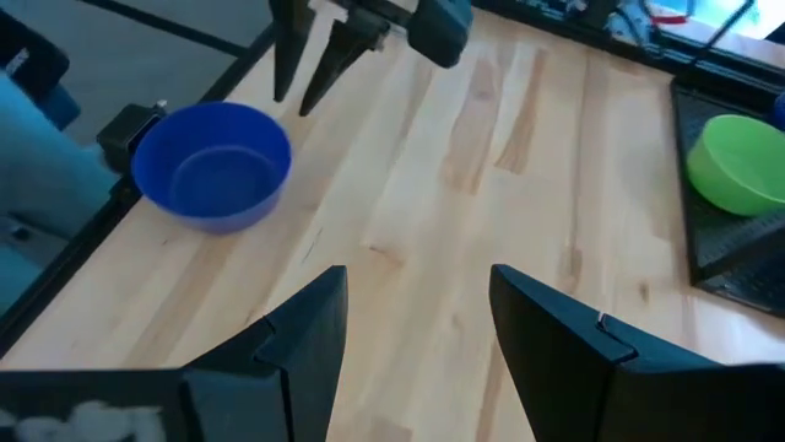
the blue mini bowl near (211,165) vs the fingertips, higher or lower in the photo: higher
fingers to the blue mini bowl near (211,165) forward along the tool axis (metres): 0.260
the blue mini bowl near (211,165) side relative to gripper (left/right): left
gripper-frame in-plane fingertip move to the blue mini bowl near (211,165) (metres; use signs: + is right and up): [-0.175, -0.026]
